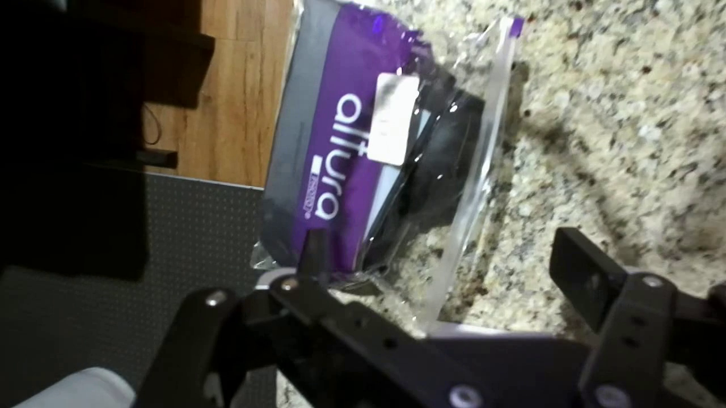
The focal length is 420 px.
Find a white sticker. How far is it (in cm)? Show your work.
Position in the image: (397, 86)
Edges: (386, 162), (399, 74)
Size in the image = sqrt((399 - 386)^2 + (162 - 74)^2) = 89 px
True size ≈ 5.1 cm
Depth = focal length * true size / size in the image = 420 * 5.1 / 89 = 24.1 cm
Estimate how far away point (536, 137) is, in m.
0.29
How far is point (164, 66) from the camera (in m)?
1.24
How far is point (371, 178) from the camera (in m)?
0.26
